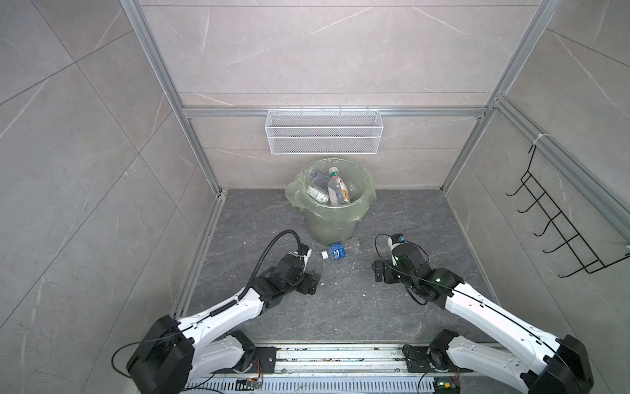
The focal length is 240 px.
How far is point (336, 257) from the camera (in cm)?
93.9
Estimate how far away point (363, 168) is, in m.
0.908
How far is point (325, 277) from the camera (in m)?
0.929
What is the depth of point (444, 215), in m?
1.137
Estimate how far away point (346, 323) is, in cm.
82.6
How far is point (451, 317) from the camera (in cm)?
84.1
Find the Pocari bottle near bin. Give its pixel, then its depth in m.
(337, 251), 0.938 m
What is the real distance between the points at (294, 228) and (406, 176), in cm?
61.4
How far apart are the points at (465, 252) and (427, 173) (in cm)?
42.1
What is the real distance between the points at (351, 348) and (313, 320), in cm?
15.4
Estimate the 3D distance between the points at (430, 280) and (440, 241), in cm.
54.3
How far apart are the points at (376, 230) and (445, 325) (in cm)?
43.1
